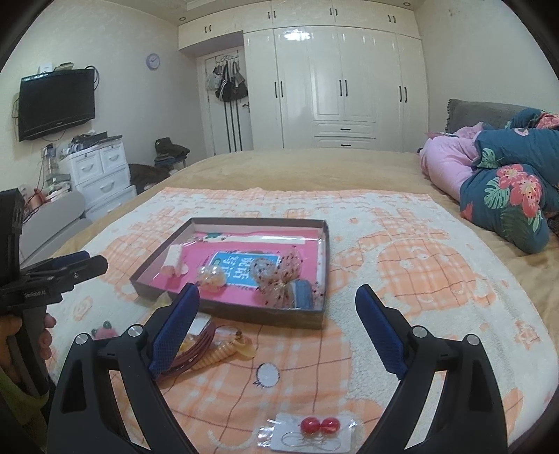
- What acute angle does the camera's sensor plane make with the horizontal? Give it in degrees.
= 62
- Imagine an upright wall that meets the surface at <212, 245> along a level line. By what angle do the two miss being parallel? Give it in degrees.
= 89
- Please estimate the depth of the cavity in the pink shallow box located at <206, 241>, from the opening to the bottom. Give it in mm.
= 27
